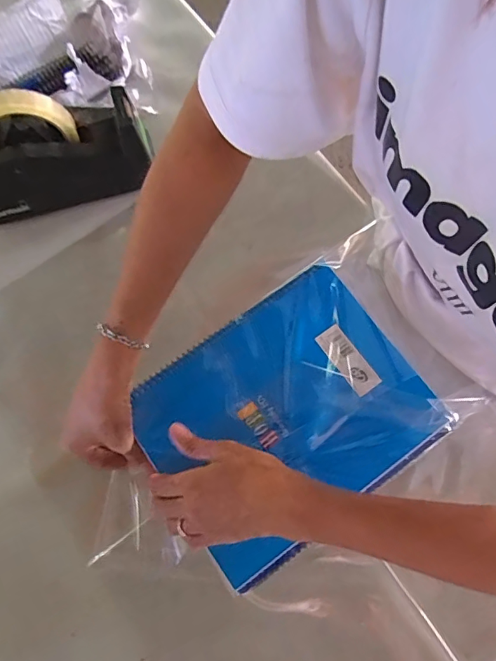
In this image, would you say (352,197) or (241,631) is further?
(352,197)

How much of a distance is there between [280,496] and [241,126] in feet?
0.863

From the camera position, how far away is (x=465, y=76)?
0.233m

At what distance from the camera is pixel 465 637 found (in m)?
0.380

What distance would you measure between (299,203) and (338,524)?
1.173 feet

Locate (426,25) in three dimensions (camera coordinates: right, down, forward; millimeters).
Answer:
(89, -150, 233)

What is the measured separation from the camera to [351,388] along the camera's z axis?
0.436 m

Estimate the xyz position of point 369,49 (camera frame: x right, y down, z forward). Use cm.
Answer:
(7.1, -15.9, 27.1)

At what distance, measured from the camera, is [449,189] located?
0.278m

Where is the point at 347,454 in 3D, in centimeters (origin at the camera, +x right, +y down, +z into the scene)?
(9.2, 11.5, 42.1)

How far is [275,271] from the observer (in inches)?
22.26

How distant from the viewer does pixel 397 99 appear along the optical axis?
274 millimetres

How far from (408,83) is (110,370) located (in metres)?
0.294

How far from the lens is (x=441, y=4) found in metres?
0.220

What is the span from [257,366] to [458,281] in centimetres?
20.2

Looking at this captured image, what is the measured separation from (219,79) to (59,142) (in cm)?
24.9

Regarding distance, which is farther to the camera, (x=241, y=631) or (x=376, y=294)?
(x=376, y=294)

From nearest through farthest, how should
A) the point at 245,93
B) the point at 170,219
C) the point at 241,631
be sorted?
the point at 245,93, the point at 170,219, the point at 241,631

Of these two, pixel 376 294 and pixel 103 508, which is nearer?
pixel 103 508

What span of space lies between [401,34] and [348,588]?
0.444m

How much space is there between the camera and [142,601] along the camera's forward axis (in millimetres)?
442

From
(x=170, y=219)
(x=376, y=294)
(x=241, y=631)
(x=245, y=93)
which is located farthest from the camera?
(x=376, y=294)

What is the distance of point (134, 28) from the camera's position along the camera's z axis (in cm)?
62.6
